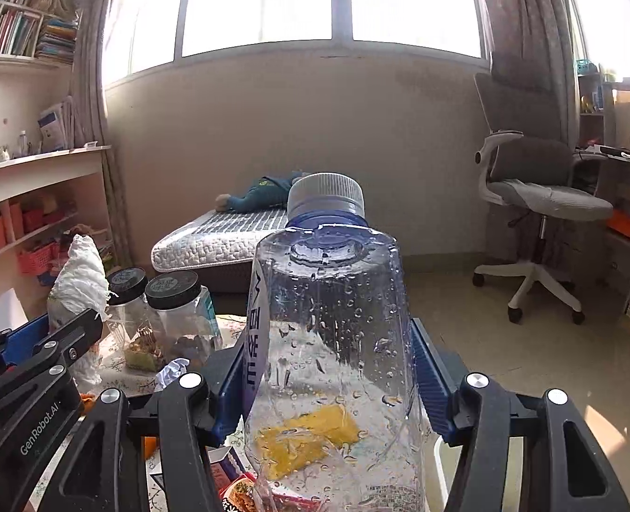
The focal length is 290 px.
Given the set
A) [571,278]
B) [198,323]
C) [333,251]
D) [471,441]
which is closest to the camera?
[471,441]

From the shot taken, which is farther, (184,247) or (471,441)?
(184,247)

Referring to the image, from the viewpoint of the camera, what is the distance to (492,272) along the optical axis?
3.696 ft

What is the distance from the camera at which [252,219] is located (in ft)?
2.808

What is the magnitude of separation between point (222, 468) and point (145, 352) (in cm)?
26.8

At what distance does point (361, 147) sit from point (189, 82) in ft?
2.774

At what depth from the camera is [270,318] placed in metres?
0.089

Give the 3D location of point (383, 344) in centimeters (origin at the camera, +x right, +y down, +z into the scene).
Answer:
(2.1, 2.8, 8.6)

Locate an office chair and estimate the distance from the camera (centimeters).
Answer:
[537,210], 72.2 centimeters

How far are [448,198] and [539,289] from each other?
630 mm

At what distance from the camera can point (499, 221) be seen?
119.4cm

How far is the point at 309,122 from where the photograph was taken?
1.131 meters

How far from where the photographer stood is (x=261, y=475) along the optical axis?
0.069 m

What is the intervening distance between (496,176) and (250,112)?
3.518ft

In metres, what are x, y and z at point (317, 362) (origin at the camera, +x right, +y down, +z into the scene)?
(0.001, 0.031, 0.082)

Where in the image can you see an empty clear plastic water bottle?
[336,359]

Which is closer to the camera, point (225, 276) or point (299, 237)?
point (299, 237)

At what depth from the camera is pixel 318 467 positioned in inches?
2.64

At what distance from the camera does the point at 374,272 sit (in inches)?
3.74
